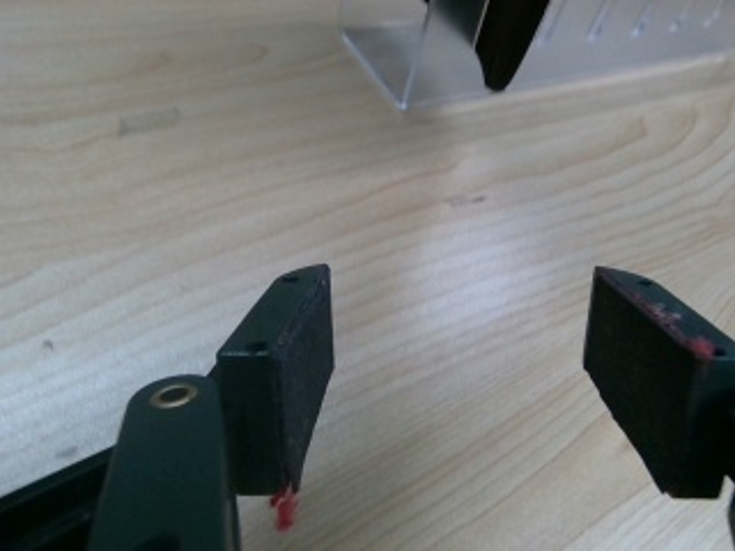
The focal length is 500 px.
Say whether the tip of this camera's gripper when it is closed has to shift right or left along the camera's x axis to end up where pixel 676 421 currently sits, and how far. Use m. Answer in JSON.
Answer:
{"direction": "right", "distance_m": 0.026}

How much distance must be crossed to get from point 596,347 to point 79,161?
0.176 m

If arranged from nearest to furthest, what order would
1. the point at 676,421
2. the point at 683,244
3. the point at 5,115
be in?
the point at 676,421
the point at 5,115
the point at 683,244

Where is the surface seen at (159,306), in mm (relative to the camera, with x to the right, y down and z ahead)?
(-62, 9, 156)

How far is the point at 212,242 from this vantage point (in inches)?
6.79

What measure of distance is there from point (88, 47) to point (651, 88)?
30.0cm

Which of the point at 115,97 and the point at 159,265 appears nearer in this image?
the point at 159,265

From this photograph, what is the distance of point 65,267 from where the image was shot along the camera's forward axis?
0.518 ft

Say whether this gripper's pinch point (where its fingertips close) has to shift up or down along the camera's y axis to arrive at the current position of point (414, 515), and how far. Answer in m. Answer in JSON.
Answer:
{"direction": "down", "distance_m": 0.058}

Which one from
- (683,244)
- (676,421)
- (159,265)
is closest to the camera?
(676,421)

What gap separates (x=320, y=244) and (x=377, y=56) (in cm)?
12.3

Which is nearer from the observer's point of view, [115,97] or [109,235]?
[109,235]

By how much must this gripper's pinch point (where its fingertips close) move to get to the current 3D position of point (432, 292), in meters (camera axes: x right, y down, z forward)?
(0.003, -0.001, 0.065)

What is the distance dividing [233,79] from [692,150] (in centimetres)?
24.3

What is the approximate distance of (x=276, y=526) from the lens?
0.129 m

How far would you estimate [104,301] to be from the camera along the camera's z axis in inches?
6.07

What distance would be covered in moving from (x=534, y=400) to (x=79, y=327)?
0.139 metres

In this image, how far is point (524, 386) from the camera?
0.162m

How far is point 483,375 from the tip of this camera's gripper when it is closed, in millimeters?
59

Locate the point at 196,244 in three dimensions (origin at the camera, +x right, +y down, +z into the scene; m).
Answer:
(-0.056, -0.010, 0.171)

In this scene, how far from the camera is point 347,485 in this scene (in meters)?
0.137

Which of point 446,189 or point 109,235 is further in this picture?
point 446,189

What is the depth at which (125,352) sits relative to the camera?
0.147m

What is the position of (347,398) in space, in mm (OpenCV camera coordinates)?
(-5, 37, 150)

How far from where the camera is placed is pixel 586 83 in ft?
0.914

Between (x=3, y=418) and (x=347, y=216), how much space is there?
0.116 meters

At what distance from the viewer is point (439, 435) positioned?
14.9 centimetres
